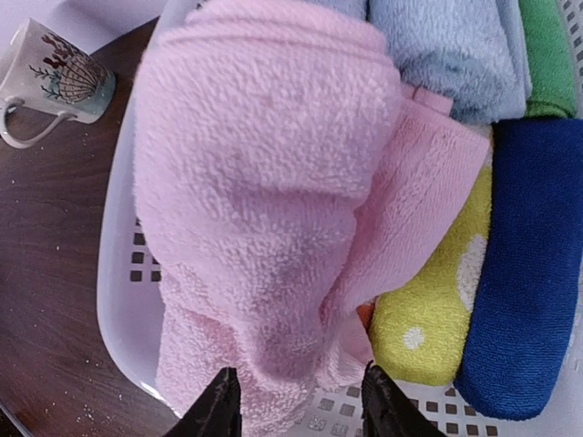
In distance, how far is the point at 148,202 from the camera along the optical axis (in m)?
0.085

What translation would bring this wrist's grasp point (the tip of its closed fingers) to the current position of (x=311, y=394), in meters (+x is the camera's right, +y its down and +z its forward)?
(0.004, 0.013, 0.012)

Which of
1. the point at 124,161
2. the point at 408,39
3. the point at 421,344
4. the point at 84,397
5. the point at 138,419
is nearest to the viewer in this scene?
the point at 408,39

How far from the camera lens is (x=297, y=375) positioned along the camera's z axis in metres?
0.097

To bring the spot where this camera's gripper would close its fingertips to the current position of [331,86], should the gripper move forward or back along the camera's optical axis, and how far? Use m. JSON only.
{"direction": "back", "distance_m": 0.021}

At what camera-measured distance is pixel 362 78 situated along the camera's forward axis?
0.072 m

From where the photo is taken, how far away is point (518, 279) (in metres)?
0.105

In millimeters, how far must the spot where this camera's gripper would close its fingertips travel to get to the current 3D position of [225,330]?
31

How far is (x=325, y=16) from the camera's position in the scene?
0.069 meters

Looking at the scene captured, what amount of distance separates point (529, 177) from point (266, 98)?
0.117 metres

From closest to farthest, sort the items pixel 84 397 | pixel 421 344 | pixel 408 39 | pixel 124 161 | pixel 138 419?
pixel 408 39, pixel 421 344, pixel 124 161, pixel 138 419, pixel 84 397

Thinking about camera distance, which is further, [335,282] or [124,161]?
[124,161]

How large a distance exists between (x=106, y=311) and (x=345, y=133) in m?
0.148

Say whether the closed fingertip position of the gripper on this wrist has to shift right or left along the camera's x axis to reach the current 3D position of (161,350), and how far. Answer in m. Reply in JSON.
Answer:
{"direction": "left", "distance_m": 0.059}

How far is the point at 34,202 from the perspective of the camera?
0.358 meters

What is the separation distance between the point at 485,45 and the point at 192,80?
0.092 metres

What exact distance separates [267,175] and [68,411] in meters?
0.500

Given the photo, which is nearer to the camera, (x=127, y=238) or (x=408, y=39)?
(x=408, y=39)

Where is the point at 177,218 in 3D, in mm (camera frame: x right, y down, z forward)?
(-34, 1, 83)

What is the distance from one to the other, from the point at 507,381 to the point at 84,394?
447 mm

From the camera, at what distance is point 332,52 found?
2.75 inches

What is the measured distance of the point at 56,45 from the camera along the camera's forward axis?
0.706ft

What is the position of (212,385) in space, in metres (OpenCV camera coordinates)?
(-0.024, 0.048, 0.077)

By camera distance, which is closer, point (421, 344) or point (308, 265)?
point (308, 265)

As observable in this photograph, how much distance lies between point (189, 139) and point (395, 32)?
7.8cm

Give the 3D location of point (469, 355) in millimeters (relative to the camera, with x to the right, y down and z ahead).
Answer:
(77, 62, 113)

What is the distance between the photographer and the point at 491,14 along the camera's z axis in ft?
0.254
